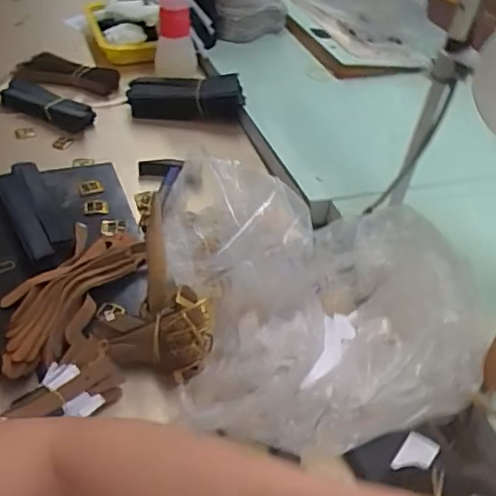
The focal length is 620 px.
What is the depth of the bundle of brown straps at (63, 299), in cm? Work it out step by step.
Edges: (128, 234), (2, 374)
Actual span ≈ 20.2 cm
Span in the image = √((128 − 2)² + (374 − 234)²) = 188 px
Depth = focal length × actual span / span in the image = 620 × 20.2 / 188 = 66.6 cm
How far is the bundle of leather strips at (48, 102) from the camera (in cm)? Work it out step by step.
Edges: (2, 90), (93, 125)
Actual span ≈ 15.8 cm
Span in the image = √((93 − 2)² + (125 − 90)²) = 97 px
Depth = focal length × actual span / span in the image = 620 × 15.8 / 97 = 101.0 cm
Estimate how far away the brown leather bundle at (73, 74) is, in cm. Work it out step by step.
Edges: (17, 64), (118, 85)
Actual span ≈ 18.5 cm
Span in the image = √((118 − 17)² + (85 − 64)²) = 103 px
Depth = focal length × actual span / span in the image = 620 × 18.5 / 103 = 111.4 cm
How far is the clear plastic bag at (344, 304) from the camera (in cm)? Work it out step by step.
Edges: (172, 278), (471, 278)
Actual span ≈ 31.3 cm
Span in the image = 471 − 172 = 299 px
Depth = focal length × actual span / span in the image = 620 × 31.3 / 299 = 64.9 cm
